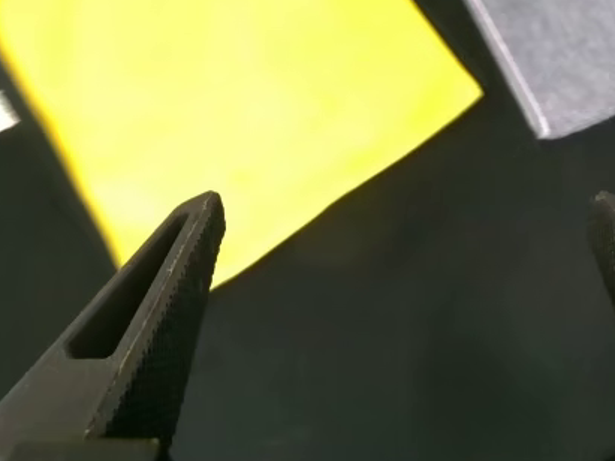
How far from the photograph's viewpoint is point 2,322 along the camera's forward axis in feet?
1.25

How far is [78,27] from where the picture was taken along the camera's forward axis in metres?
0.39

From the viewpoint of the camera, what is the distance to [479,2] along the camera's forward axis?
343 millimetres

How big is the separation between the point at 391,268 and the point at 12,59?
33.6 cm

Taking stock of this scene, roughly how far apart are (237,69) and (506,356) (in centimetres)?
28.7

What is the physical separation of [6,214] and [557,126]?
414 millimetres

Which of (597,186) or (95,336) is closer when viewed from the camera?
(95,336)

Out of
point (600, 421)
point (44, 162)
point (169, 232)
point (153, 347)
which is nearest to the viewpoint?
point (153, 347)

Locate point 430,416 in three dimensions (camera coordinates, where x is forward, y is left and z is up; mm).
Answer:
(330, -86, -131)

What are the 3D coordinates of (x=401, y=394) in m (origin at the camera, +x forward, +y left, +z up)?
(0.335, -0.067, -0.115)

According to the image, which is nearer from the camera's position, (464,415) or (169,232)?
(169,232)

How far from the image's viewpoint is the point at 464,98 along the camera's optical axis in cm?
33.9

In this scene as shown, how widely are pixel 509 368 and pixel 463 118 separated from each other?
182 millimetres

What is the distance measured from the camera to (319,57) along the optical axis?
36.1 cm

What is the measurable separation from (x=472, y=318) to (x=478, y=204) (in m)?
0.08

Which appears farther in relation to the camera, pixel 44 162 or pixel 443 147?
pixel 44 162

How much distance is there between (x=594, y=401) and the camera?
0.31 meters

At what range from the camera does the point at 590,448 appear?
31.2 centimetres

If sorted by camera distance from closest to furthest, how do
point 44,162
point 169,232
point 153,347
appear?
1. point 153,347
2. point 169,232
3. point 44,162

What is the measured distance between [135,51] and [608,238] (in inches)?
14.63

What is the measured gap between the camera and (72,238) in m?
0.38

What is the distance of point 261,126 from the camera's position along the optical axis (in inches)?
14.28

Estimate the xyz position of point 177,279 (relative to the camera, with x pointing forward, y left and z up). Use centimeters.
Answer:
(9.6, 2.5, -0.9)
